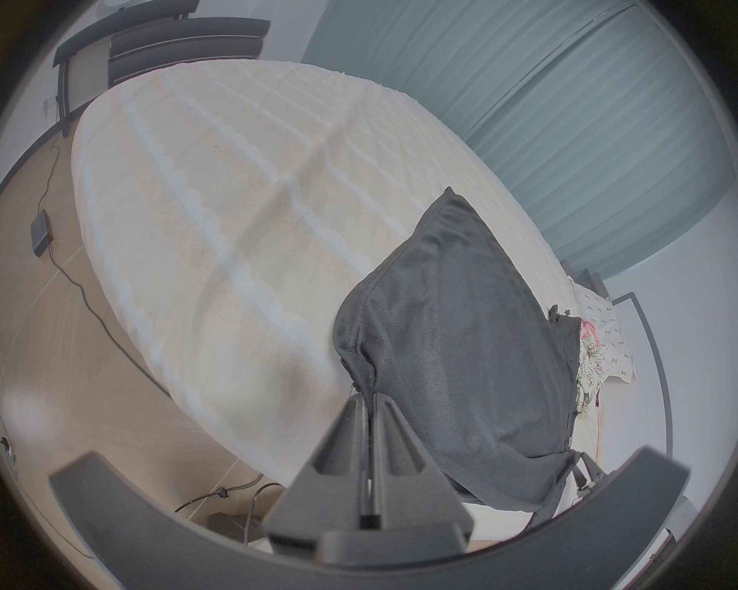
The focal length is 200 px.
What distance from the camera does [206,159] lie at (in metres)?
0.125

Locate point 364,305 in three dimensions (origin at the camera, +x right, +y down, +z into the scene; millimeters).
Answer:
(-2, 7, 137)

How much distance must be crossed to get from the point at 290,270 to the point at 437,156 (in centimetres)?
49.4

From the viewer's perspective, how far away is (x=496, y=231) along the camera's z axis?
0.402 m

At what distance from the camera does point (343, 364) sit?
12.0 centimetres

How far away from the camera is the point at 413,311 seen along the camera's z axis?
0.519 feet

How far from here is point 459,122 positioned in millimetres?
1031

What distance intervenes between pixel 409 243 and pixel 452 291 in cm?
6.6

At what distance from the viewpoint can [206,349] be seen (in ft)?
0.295

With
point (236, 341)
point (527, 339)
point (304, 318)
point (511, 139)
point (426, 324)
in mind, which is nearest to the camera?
point (236, 341)

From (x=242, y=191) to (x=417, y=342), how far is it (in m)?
0.184

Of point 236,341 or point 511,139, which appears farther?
point 511,139

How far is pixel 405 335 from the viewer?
146mm

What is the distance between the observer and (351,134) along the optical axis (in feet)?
0.829

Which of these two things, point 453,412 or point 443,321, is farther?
point 443,321

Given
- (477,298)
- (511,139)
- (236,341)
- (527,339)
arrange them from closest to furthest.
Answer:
(236,341) → (477,298) → (527,339) → (511,139)

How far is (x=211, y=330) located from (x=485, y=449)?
9.12 inches

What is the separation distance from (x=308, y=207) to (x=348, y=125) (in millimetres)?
220

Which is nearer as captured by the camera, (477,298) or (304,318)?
(304,318)

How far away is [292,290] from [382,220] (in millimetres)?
126

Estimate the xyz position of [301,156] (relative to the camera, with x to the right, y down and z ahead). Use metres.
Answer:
(-0.071, -0.147, 0.180)

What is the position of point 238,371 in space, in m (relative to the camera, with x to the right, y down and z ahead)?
(-0.072, 0.042, 0.094)

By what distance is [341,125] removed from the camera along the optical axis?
232 millimetres
